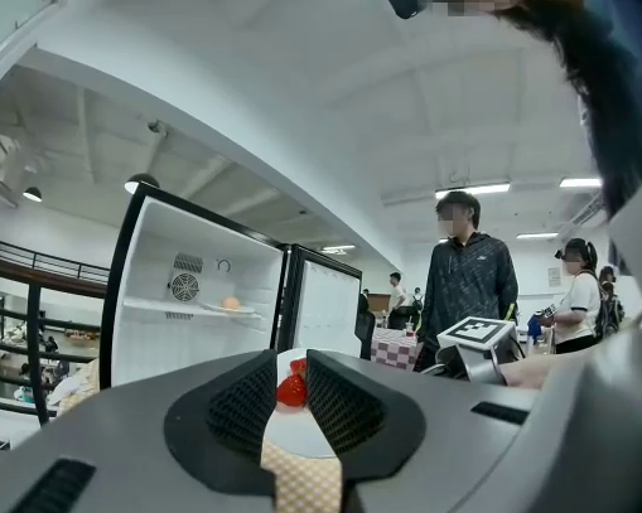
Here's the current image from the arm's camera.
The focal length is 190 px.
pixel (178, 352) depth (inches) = 17.2
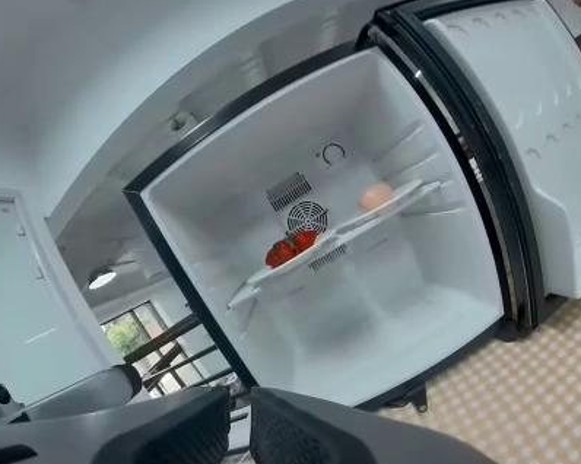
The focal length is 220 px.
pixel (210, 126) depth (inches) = 10.3
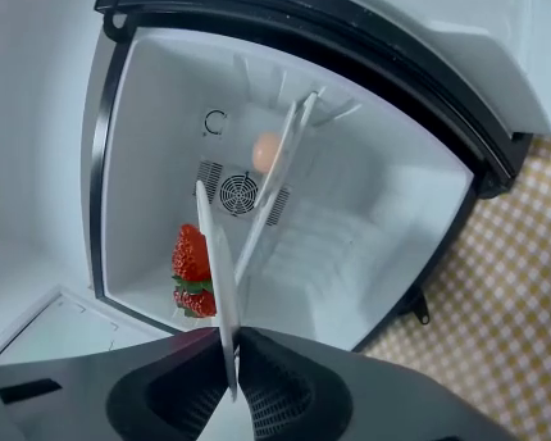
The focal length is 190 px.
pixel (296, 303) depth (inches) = 17.2
